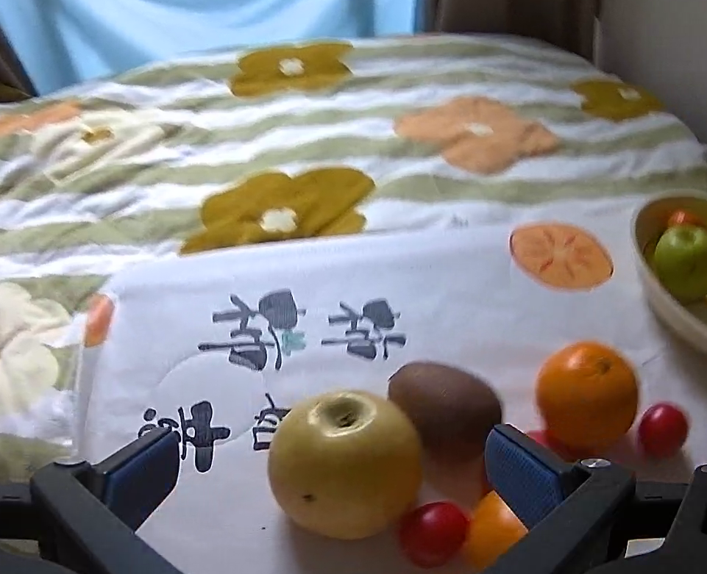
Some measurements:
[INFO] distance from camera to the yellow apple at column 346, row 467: 8.8 inches.
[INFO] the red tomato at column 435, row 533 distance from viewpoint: 8.9 inches.
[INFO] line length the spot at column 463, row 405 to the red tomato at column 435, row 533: 2.7 inches.
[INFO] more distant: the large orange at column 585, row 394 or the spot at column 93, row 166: The spot at column 93, row 166.
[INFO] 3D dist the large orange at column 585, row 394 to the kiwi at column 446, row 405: 2.9 inches.
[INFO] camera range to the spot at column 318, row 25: 58.8 inches.
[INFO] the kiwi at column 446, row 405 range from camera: 10.6 inches.
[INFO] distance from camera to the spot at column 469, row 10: 54.4 inches.
